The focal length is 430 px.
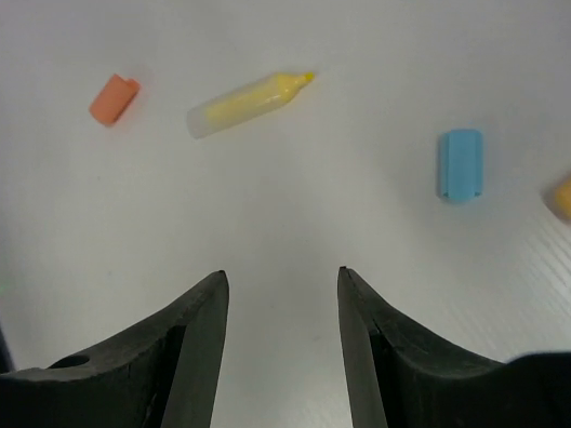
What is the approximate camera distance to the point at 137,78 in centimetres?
36.8

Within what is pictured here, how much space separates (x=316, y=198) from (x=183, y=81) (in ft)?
0.500

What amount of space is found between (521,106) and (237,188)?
7.60 inches

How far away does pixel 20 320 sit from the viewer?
38.7 centimetres

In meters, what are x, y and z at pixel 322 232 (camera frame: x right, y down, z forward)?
(0.025, 0.013, 0.286)

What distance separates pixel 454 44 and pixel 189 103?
199 millimetres

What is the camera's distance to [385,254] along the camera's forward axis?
268 millimetres

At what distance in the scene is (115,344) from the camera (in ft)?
0.279

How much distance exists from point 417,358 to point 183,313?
0.056m

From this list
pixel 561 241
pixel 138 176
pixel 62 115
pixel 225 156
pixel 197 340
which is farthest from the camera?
pixel 62 115

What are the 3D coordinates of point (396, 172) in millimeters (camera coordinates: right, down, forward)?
(71, -27, 272)

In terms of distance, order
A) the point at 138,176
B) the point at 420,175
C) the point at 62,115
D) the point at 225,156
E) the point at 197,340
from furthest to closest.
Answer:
the point at 62,115 → the point at 138,176 → the point at 225,156 → the point at 420,175 → the point at 197,340

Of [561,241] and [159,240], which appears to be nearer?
[561,241]

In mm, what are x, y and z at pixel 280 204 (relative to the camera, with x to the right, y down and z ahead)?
(-3, -6, 301)

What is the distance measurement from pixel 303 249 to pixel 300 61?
0.136 m

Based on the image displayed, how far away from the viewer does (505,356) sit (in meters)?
0.234

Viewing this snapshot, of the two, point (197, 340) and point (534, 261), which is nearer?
point (197, 340)

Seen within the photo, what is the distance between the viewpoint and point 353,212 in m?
0.280

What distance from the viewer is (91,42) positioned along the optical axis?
0.396 meters

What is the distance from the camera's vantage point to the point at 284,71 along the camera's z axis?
313 millimetres

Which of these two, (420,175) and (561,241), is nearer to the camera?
(561,241)

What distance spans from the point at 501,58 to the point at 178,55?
9.52 inches

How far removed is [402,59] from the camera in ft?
0.920
